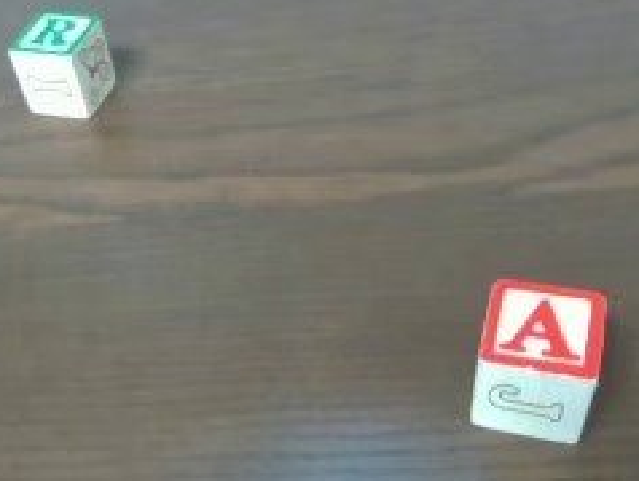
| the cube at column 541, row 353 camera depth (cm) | 22.2 |
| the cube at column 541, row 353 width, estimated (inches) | 1.1 |
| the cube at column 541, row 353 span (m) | 0.040 |
